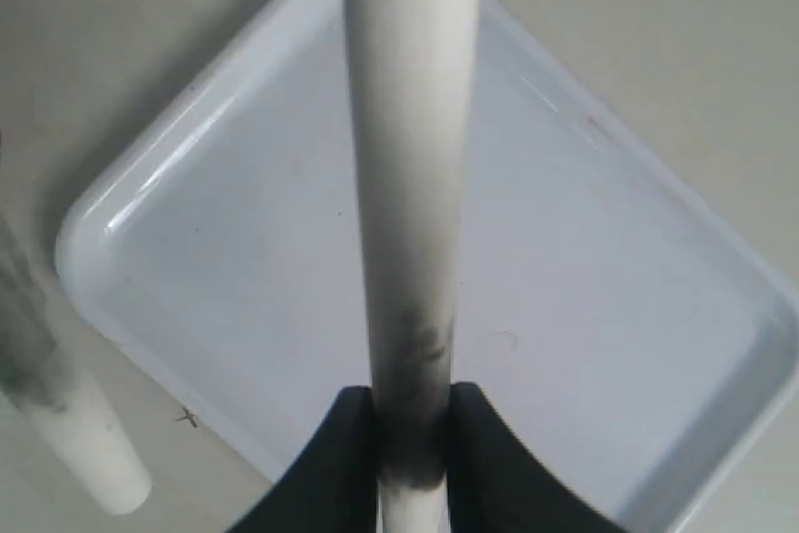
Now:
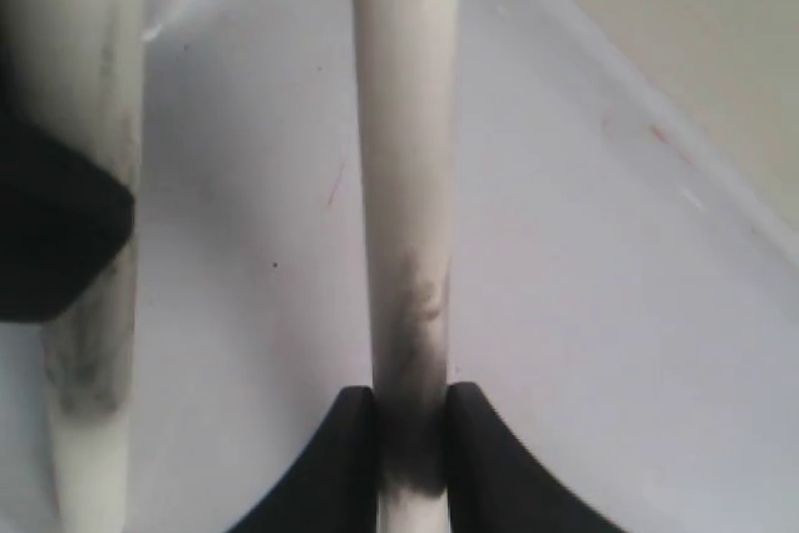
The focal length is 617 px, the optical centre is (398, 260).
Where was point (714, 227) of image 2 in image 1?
[634, 192]
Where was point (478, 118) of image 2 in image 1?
[473, 122]
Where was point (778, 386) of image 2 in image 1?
[682, 300]
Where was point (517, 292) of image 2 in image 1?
[501, 237]
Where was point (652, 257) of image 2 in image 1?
[592, 213]
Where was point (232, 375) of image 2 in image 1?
[315, 292]
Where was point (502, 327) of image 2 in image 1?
[491, 261]
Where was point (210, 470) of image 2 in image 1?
[302, 354]
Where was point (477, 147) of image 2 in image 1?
[472, 141]
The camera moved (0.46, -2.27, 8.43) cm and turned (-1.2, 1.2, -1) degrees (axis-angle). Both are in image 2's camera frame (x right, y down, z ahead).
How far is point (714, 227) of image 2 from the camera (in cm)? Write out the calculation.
Same point in image 1: (634, 192)
Lens distortion: small
Corrected for the turn = (634, 192) rotated by (1.2, -1.2, 1) degrees = (621, 183)
Parallax in x = 621 - 714 = -93 px
Pixels from centre = 621 - 398 = 223 px
Depth = (focal length × move right - pixels from centre × move ahead) / parallax = (617 × 0.46 - 223 × 8.43) / (-93) = (283.82 - 1879.89) / (-93) = -1596.07 / (-93) = 17.2 cm
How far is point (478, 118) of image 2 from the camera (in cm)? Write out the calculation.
Same point in image 1: (473, 122)
Lens distortion: small
Corrected for the turn = (473, 122) rotated by (1.2, -1.2, 1) degrees = (463, 110)
Parallax in x = 463 - 478 = -15 px
Pixels from centre = 463 - 398 = 65 px
Depth = (focal length × move right - pixels from centre × move ahead) / parallax = (617 × 0.46 - 65 × 8.43) / (-15) = (283.82 - 547.95) / (-15) = -264.13 / (-15) = 17.6 cm
